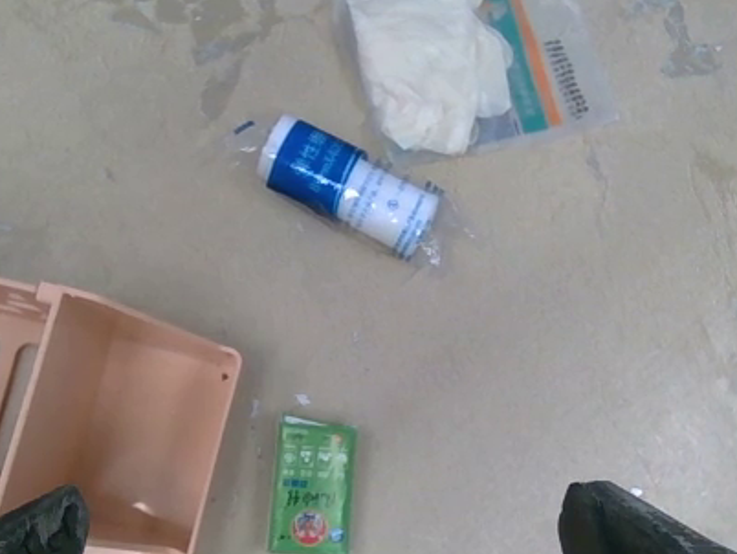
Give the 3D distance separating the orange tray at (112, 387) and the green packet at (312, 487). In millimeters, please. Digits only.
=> 98
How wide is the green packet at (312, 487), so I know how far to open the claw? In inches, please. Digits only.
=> 1.3
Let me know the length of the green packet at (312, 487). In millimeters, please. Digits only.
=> 55
